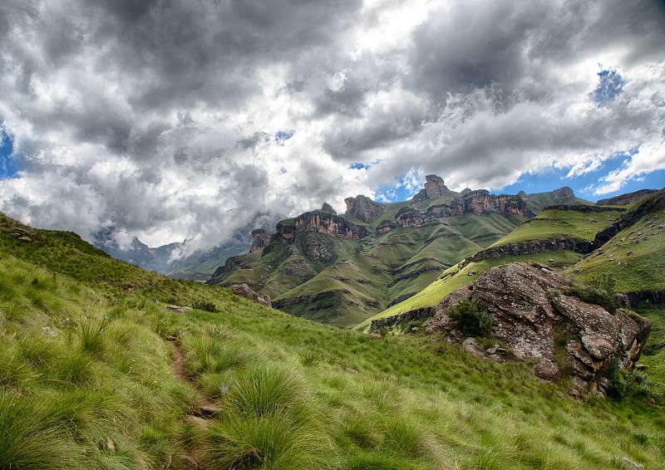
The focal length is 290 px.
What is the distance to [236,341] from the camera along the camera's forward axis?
29.0 feet

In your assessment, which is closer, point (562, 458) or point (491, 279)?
point (562, 458)

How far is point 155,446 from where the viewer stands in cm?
373

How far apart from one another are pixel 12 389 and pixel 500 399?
16020 mm

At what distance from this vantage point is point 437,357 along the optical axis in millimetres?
17344

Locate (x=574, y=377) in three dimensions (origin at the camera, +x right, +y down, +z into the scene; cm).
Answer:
(1395, 821, 1698)

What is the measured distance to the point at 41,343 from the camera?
465cm

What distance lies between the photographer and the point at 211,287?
105 feet

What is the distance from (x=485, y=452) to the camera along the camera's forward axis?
5098mm

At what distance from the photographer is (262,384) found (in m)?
4.79

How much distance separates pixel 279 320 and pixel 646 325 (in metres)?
27.0

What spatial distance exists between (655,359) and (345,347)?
5563cm

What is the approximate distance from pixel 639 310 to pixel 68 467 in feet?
343

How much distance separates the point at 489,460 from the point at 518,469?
0.55 meters

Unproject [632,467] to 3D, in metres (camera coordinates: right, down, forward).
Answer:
(7.78, 6.02, 7.64)

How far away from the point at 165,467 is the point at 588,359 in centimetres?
2289

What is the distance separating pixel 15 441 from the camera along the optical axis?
8.40 ft

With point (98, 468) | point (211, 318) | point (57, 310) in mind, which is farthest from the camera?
point (211, 318)

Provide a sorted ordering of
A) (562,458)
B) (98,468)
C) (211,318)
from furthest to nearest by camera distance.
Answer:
(211,318) > (562,458) > (98,468)

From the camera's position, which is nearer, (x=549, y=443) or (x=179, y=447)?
(x=179, y=447)

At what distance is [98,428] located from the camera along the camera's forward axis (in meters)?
3.40

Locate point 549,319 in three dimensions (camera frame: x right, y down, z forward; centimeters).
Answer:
(1477, 573, 2005)
